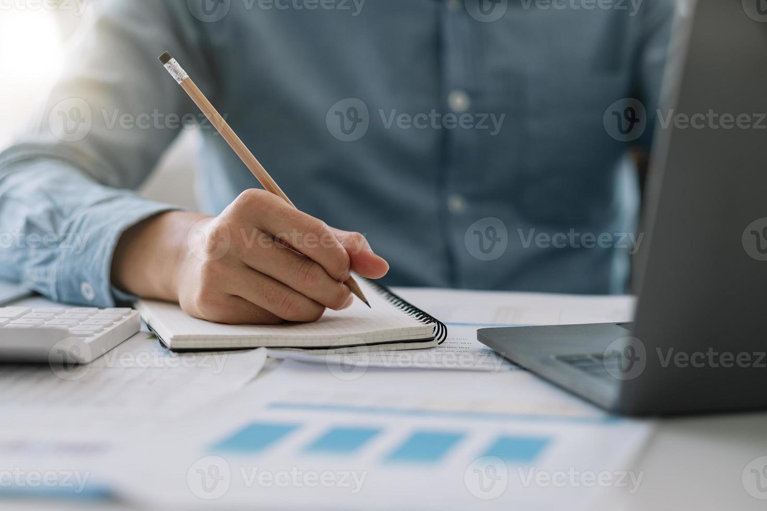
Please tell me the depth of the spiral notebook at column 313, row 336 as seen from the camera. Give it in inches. Depth: 20.2 in.
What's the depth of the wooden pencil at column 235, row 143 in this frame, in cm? It's roughly 55.9 cm from the lens.
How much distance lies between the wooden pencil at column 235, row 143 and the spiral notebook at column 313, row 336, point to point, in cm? 12.5 cm or so.
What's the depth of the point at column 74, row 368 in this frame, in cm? Estimated at 49.5 cm.
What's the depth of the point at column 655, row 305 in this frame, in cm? Its depth is about 40.6 cm.
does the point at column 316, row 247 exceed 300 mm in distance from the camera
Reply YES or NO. YES.
